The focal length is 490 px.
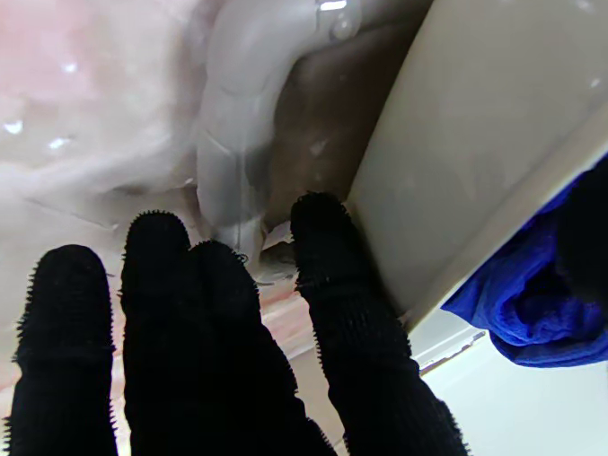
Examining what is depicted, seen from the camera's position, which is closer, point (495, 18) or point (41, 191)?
point (495, 18)

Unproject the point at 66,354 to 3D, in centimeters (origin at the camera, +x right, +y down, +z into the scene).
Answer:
(-4.7, 2.5, 9.5)

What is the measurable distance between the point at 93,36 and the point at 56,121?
0.02m

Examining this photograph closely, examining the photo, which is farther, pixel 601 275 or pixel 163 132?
pixel 163 132

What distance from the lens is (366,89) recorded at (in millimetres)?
139

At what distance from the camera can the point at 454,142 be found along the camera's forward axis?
0.09 metres

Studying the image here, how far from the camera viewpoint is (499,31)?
0.09 metres

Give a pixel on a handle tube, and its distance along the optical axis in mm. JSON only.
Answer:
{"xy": [248, 95], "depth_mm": 107}

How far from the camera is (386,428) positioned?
9.3 centimetres

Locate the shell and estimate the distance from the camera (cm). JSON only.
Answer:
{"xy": [519, 75], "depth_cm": 8.3}

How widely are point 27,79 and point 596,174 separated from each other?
4.07 inches

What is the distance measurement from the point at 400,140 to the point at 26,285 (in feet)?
0.39

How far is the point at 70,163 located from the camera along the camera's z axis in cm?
11.7

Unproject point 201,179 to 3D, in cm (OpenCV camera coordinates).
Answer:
(-2.6, -1.3, 12.6)

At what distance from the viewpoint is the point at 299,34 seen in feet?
0.33

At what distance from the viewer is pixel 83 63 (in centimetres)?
9.9

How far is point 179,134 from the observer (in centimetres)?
12.8

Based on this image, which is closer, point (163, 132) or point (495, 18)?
point (495, 18)
